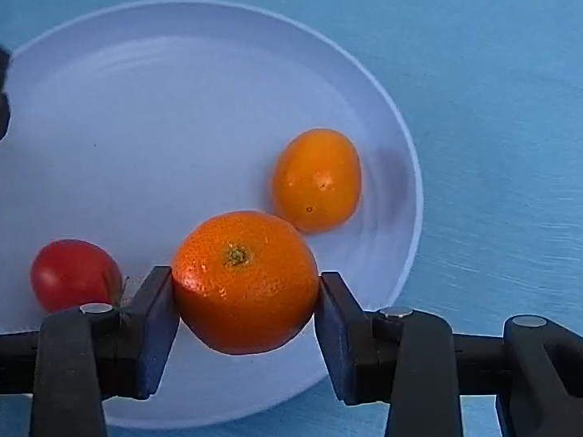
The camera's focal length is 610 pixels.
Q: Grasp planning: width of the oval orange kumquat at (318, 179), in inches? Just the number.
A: 1.3
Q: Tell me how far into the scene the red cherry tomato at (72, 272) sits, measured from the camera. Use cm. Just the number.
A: 19.6
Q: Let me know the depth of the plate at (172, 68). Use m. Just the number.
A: 0.273
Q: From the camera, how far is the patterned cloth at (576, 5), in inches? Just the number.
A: 12.5
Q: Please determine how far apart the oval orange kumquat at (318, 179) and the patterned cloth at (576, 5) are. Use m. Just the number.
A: 0.221
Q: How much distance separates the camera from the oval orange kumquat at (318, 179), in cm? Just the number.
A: 21.6
